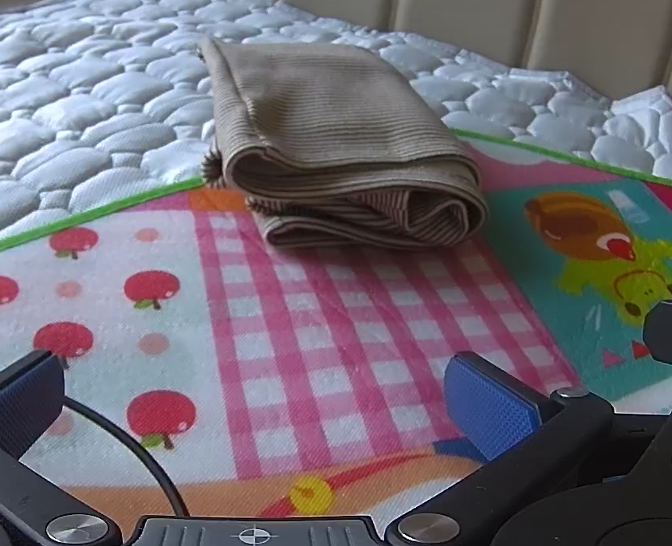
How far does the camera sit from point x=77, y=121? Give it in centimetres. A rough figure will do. 45
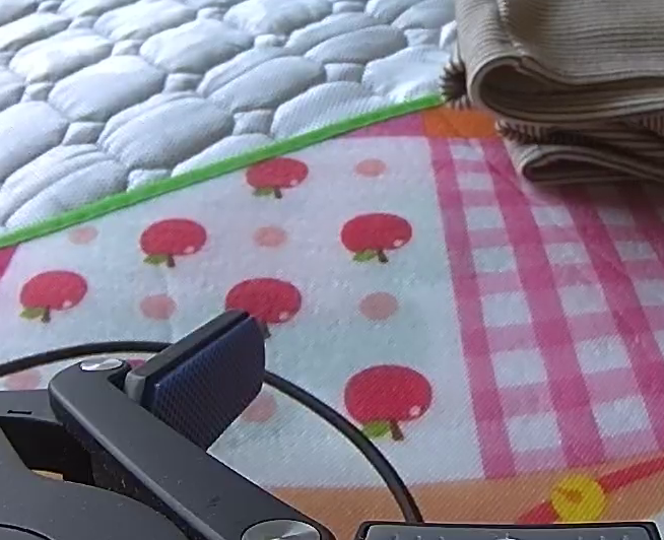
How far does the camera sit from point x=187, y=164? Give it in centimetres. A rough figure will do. 38
